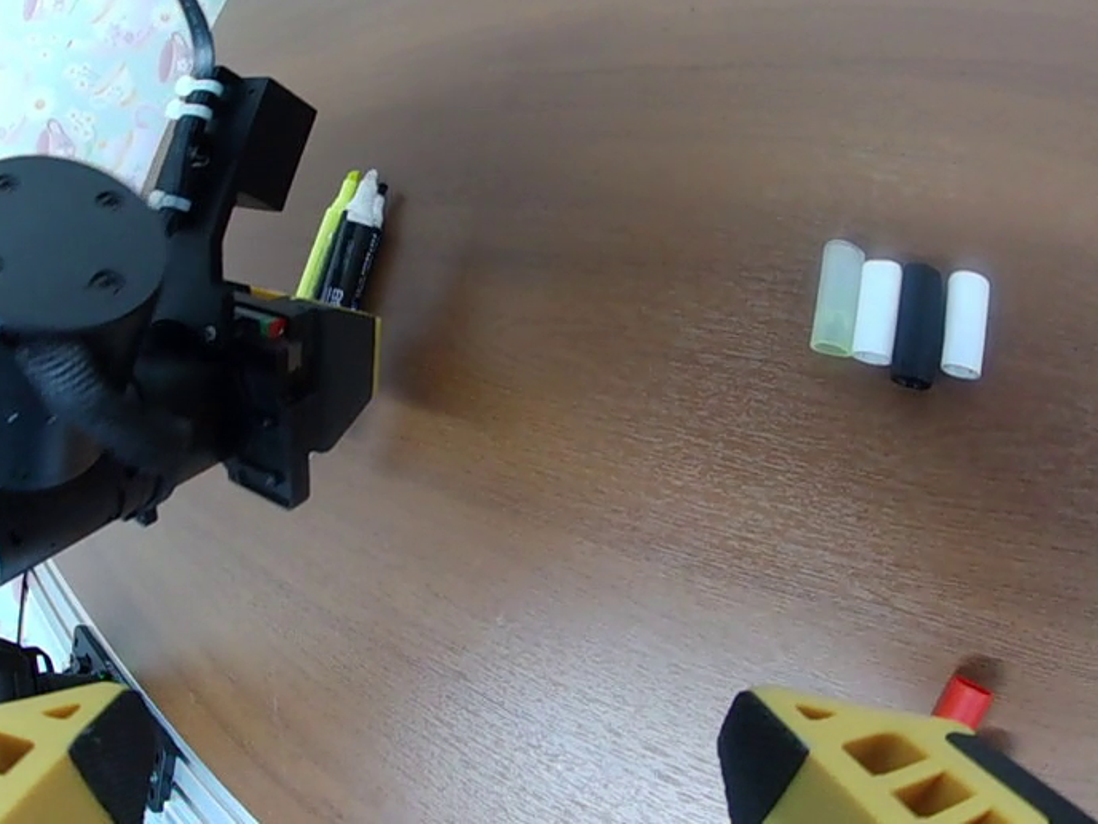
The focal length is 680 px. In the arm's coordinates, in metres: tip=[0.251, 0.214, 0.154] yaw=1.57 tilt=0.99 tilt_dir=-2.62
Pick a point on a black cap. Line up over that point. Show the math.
Black cap: at (920, 320)
Going straight down, the gripper lands at: (729, 645)
Offset right in the image ≈ 0.080 m
Offset up in the image ≈ 0.089 m
Image right, in the arm's axes = (cos(yaw), sin(yaw)) = (cos(1.57), sin(1.57)) = (0.001, 1.000)
Image up, in the arm's axes = (-sin(yaw), cos(yaw)) = (-1.000, 0.001)
Move = offset right * image right + offset up * image up = 0.080 * (0.001, 1.000) + 0.089 * (-1.000, 0.001) = (-0.089, 0.080) m
New position = tip + move = (0.251, 0.214) + (-0.089, 0.080) = (0.162, 0.294) m
Length of the move = sqrt((-0.089)^2 + 0.080^2) = 0.120 m
Already lined up (within 0.02 m)? 0.120 >= 0.02, so no
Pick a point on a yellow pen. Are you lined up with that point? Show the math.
Yellow pen: at (335, 208)
Going straight down, the gripper lands at: (729, 645)
Offset right in the image ≈ -0.179 m
Offset up in the image ≈ 0.227 m
Image right, in the arm's axes = (cos(yaw), sin(yaw)) = (cos(1.57), sin(1.57)) = (0.001, 1.000)
Image up, in the arm's axes = (-sin(yaw), cos(yaw)) = (-1.000, 0.001)
Move = offset right * image right + offset up * image up = -0.179 * (0.001, 1.000) + 0.227 * (-1.000, 0.001) = (-0.227, -0.179) m
New position = tip + move = (0.251, 0.214) + (-0.227, -0.179) = (0.024, 0.035) m
Length of the move = sqrt((-0.227)^2 + (-0.179)^2) = 0.289 m
Lined up (within 0.02 m)? 0.289 >= 0.02, so no
